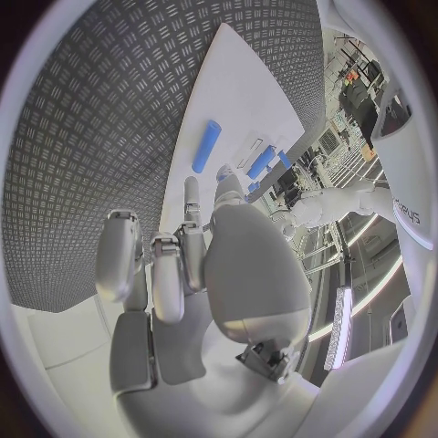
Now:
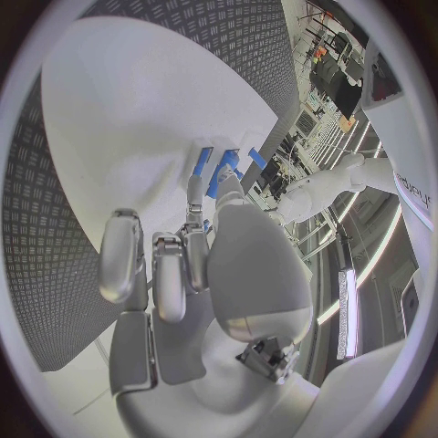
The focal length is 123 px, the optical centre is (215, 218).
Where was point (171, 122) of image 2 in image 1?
[246, 114]
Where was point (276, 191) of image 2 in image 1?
[291, 200]
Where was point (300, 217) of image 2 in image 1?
[310, 223]
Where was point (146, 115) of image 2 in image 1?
[238, 104]
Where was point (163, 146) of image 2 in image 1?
[237, 127]
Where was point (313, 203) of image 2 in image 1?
[323, 213]
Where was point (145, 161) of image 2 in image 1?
[225, 132]
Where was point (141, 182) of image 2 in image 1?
[217, 144]
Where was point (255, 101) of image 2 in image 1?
[291, 115]
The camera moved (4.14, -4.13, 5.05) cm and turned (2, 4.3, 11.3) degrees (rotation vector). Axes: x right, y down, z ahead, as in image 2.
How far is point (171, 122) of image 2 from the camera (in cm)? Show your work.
In image 1: (246, 114)
Lens distortion: too large to triangulate
Estimated depth ≈ 7.9 cm
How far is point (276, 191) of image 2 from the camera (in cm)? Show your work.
In image 1: (291, 200)
Lens distortion: too large to triangulate
Estimated depth ≈ 164.5 cm
